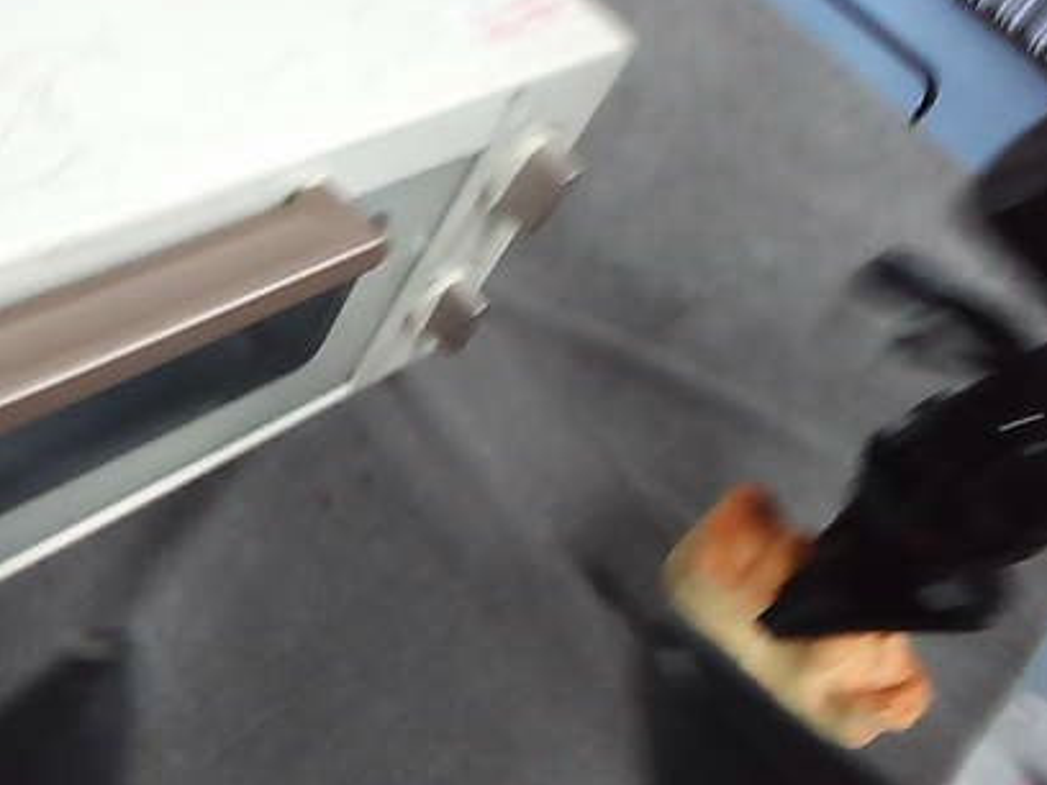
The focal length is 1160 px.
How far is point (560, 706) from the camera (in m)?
0.472
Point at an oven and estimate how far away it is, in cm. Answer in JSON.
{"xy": [6, 96], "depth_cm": 27.7}
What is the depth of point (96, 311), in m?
0.264
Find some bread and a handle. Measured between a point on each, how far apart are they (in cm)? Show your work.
Bread: at (850, 681), depth ≈ 45.7 cm
Handle: at (124, 316), depth ≈ 26.6 cm
Gap in the image plane ≈ 27.5 cm
Depth gap = 45.7 − 26.6 = 19.1 cm
Straight-line distance = √(gap in the image plane² + depth gap²) = √(27.5² + 19.1²) = 33.5 cm
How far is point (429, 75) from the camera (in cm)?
34.3
